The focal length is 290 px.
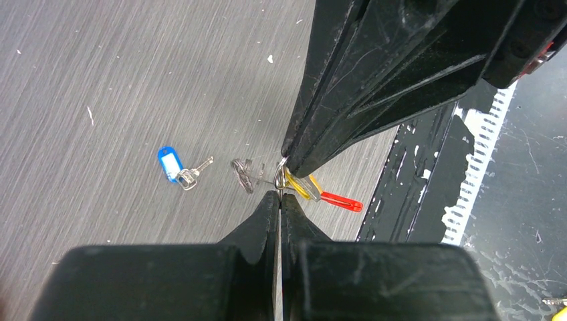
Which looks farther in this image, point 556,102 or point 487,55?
point 556,102

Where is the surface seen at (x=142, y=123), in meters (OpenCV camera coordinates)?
(-0.179, -0.050, 0.368)

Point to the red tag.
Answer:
(342,200)

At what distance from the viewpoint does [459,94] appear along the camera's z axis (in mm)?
112

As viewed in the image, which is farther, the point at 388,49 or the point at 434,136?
the point at 434,136

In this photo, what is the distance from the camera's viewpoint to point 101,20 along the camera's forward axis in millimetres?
374

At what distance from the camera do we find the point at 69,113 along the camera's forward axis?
0.365 metres

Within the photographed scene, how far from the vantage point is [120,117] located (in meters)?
0.367

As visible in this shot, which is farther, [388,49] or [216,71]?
[216,71]

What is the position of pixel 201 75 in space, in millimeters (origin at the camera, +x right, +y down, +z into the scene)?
(-106, -112, 375)

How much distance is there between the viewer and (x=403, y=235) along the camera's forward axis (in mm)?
370

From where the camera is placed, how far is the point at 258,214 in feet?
0.362

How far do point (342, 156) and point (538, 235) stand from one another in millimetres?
279

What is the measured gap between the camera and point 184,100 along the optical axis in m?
0.372

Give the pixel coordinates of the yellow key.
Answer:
[301, 186]

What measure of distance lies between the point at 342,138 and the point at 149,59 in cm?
34.7

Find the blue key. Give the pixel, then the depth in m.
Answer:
(170, 163), 0.360 m

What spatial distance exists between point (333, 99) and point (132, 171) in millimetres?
342

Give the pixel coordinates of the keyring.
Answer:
[281,175]

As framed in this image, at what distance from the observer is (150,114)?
0.369m

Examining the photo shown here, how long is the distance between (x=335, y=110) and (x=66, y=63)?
41.9cm
